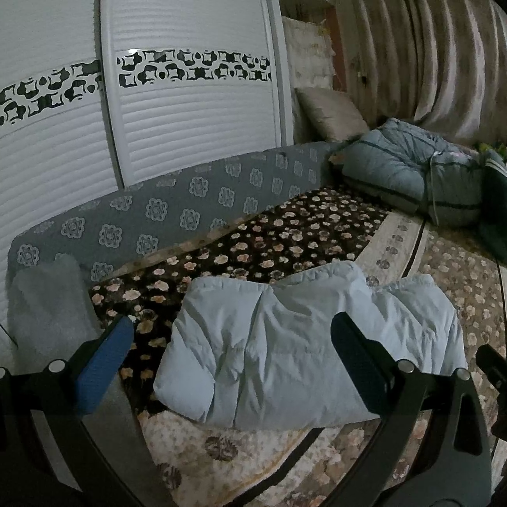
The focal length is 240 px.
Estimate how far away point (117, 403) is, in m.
0.291
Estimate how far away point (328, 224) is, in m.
0.925
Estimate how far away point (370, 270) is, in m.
0.661
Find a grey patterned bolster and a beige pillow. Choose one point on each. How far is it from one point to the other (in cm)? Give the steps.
Grey patterned bolster: at (114, 229), depth ~ 71.7 cm
Beige pillow: at (335, 117), depth ~ 145.0 cm
Gap across the image ~ 145.8 cm
Depth gap = 145.0 - 71.7 = 73.3 cm
Straight-line distance = sqrt(gap across the image**2 + depth gap**2) = sqrt(145.8**2 + 73.3**2) = 163.2 cm
